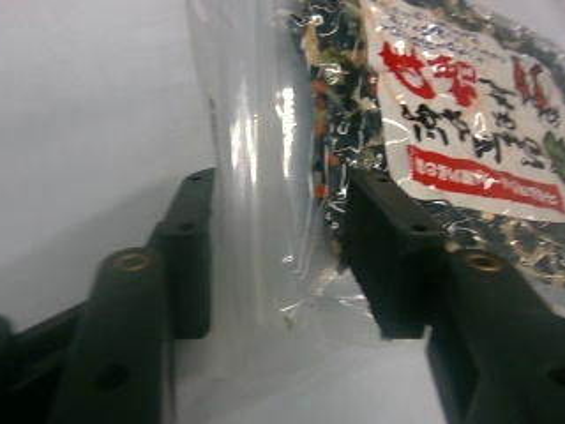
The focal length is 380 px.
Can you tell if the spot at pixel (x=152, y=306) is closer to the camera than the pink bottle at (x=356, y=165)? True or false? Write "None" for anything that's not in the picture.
None
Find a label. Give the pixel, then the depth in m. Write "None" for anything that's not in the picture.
(x=470, y=113), 0.155 m
